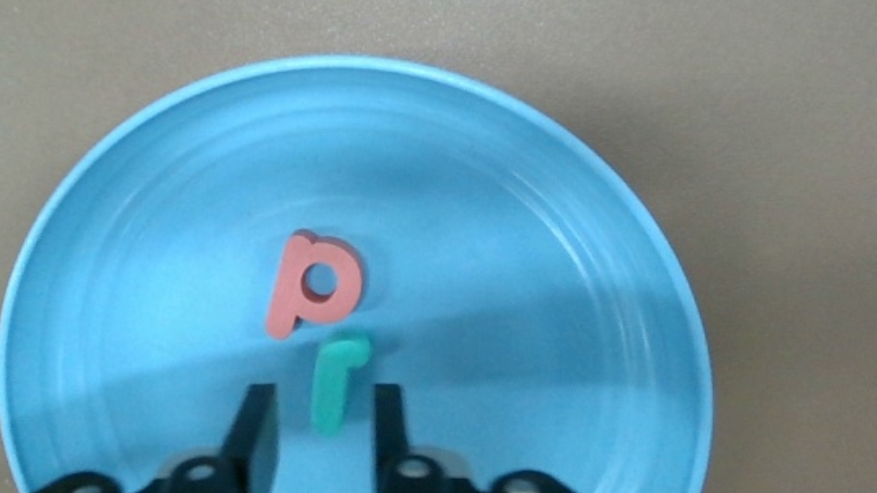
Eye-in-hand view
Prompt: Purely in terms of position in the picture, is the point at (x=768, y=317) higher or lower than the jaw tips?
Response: higher

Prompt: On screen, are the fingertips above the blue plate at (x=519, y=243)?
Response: no

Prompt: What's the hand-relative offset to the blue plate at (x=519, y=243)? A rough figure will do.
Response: 2 in right, then 2 in up, then 1 in forward

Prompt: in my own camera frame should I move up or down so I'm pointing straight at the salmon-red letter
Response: up

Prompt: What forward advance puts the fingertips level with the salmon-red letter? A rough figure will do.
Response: about 1 in

